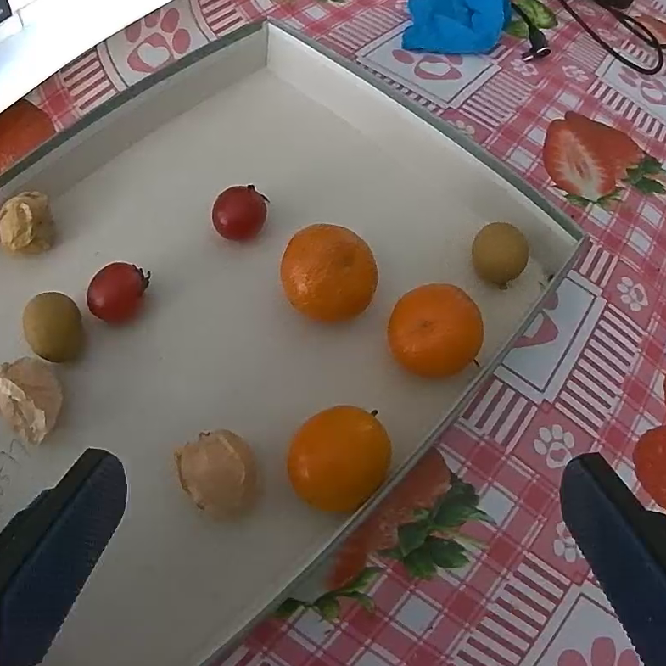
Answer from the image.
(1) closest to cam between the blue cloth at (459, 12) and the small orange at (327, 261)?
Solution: small orange
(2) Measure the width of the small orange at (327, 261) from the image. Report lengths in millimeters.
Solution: 36
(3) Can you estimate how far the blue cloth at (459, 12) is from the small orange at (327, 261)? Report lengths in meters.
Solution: 0.247
